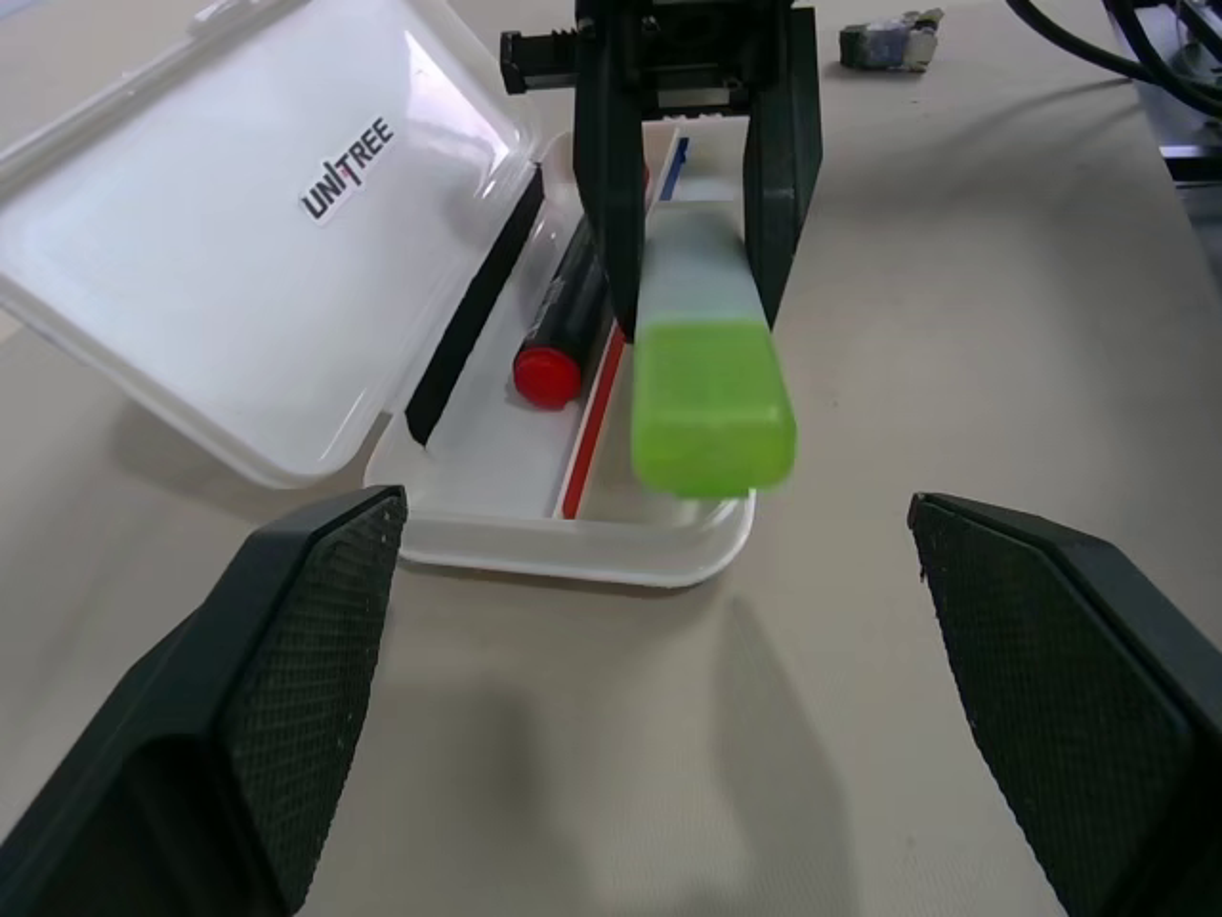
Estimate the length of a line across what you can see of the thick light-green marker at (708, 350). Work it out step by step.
True size ≈ 2.5 cm
Edge pixels: (634, 350), (774, 350)
Size in pixels = 774 − 634 = 140 px
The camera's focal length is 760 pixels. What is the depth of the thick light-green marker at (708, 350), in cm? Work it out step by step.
Distance = focal length × true size ÷ size in pixels = 760 × 2.5 ÷ 140 = 13.6 cm
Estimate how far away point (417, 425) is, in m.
0.183
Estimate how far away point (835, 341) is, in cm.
20.0
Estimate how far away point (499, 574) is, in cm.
16.6
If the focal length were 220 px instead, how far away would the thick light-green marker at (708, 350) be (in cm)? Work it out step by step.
Distance = focal length × true size ÷ size in pixels = 220 × 2.5 ÷ 140 = 3.9 cm
